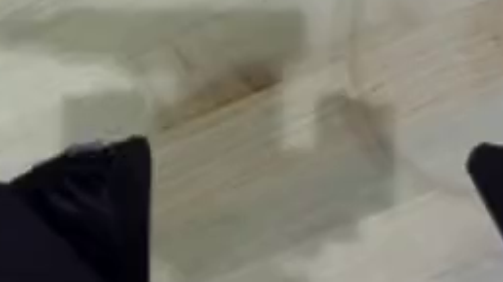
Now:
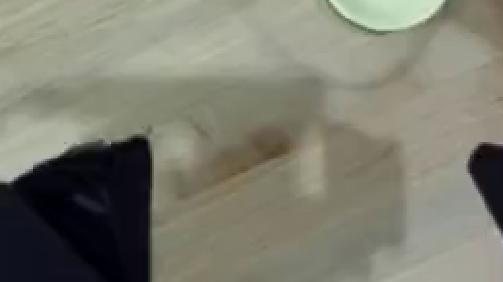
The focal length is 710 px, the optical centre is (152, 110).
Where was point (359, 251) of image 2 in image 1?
[342, 189]
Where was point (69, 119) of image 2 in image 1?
[49, 44]
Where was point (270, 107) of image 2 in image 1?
[258, 39]
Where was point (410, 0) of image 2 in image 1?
out of view
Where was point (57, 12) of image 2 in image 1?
out of view
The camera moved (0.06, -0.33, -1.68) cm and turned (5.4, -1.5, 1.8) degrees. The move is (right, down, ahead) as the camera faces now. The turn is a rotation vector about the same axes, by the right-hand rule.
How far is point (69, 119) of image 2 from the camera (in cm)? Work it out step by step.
Same point in image 1: (49, 44)
Lens distortion: small
With the camera's turn undone = (49, 44) rotated by (-5.4, 1.5, -1.8) degrees = (67, 114)
Shift in y = 114 - 119 = -5 px, too small to triangulate
Depth ≈ 42.9 cm
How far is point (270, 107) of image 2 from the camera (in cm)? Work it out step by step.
Same point in image 1: (258, 39)
Lens distortion: small
With the camera's turn undone = (258, 39) rotated by (-5.4, 1.5, -1.8) degrees = (275, 102)
Shift in x = 275 - 270 = 5 px, too small to triangulate
Depth ≈ 42.7 cm
